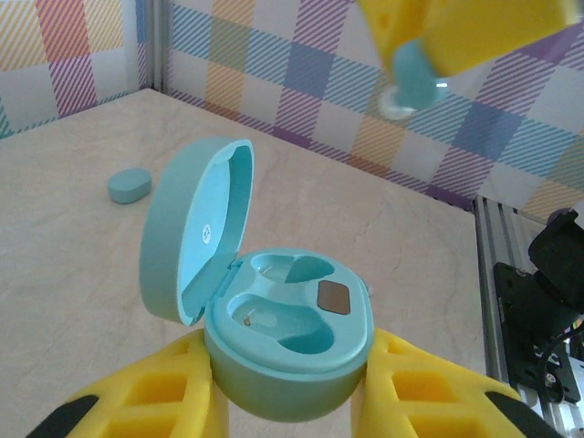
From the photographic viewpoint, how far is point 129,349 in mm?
318

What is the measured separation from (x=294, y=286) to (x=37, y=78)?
660mm

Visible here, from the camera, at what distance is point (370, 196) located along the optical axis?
24.11 inches

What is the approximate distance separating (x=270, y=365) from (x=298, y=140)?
29.46 inches

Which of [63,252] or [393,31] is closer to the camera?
[393,31]

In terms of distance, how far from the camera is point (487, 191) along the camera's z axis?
69.7 cm

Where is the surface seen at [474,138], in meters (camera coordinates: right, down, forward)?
(0.346, -0.151, 0.657)

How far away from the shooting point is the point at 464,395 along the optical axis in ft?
0.197

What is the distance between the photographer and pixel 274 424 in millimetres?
295

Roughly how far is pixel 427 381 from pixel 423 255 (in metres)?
0.484

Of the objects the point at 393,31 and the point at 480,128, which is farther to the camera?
the point at 480,128

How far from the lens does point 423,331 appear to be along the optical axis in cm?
40.7

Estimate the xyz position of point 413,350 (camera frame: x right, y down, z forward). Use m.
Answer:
(0.027, 0.028, 0.076)

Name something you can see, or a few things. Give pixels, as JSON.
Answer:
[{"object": "light-blue charging case", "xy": [286, 341]}]

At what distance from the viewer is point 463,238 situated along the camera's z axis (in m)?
0.574

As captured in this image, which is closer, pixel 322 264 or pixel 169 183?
pixel 169 183

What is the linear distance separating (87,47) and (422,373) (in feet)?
2.472

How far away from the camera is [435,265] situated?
505 millimetres
